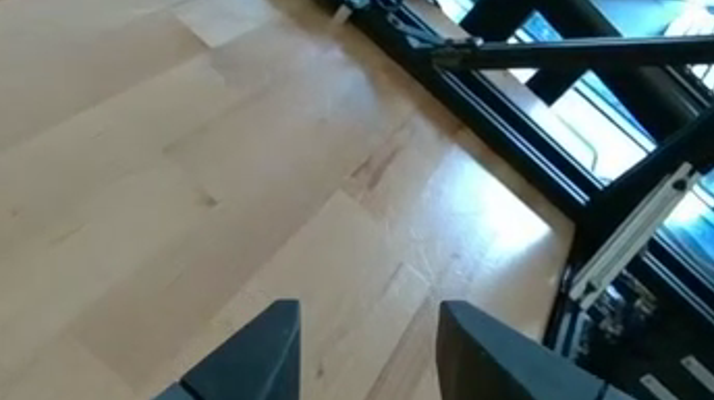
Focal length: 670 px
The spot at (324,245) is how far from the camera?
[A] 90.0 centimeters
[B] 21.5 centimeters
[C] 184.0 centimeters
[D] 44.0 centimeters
[D] 44.0 centimeters
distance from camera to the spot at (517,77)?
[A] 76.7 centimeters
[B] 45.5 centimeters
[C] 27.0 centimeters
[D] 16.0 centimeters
[A] 76.7 centimeters
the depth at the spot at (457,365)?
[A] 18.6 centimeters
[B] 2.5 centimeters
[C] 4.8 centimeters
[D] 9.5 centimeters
[D] 9.5 centimeters
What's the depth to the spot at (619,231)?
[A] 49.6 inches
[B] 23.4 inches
[B] 23.4 inches
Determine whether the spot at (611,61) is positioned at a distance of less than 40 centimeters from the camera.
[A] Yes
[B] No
[B] No
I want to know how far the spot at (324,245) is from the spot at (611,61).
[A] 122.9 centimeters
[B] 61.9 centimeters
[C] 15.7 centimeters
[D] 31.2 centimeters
[D] 31.2 centimeters
